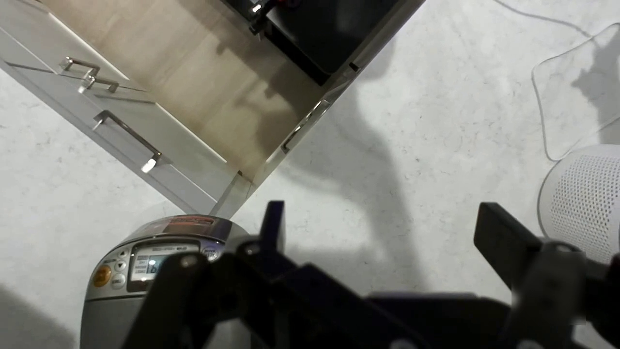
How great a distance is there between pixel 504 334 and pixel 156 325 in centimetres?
7.6

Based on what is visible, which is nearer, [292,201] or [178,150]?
[292,201]

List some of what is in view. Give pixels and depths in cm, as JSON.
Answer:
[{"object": "counter", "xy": [450, 126], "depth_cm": 64.4}]

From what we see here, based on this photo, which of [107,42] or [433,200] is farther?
[107,42]

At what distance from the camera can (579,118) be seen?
668 millimetres

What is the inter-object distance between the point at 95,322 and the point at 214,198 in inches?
17.38

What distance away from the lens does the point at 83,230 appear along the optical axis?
0.598m

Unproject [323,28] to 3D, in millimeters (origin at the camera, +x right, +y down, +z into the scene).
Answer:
(33, -462, 1119)

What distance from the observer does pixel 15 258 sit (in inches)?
23.34

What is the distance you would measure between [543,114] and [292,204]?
1.617 ft

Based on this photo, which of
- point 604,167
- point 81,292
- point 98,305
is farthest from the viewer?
point 81,292

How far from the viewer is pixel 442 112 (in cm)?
63.9

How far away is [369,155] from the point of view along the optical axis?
24.95 inches

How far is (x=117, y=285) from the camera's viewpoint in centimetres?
43.7

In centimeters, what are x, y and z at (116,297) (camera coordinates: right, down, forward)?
(-23.8, 14.9, 43.2)

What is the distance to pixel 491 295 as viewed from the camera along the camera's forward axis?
2.321 feet

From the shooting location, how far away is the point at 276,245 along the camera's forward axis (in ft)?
0.414

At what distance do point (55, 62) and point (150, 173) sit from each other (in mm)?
431
